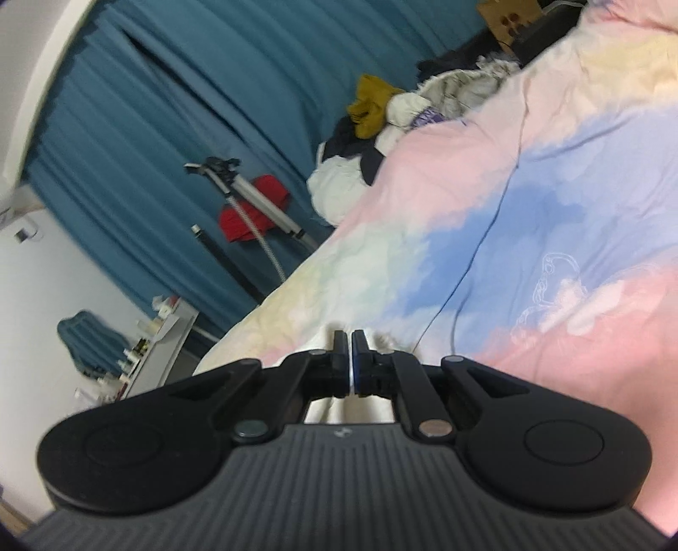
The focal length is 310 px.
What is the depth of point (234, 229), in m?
1.567
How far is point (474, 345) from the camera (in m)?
0.243
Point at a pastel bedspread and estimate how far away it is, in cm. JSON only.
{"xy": [514, 236], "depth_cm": 28.7}
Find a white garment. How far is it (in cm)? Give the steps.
Location: (337, 186)
Opposite edges: (315, 210), (360, 158)
Apparent size = sqrt((360 - 315)^2 + (210 - 158)^2) = 69 px
Actual size: about 27.1 cm
Depth = focal length * actual size / apparent size = 310 * 27.1 / 69 = 121.8 cm
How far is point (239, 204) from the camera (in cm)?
144.8
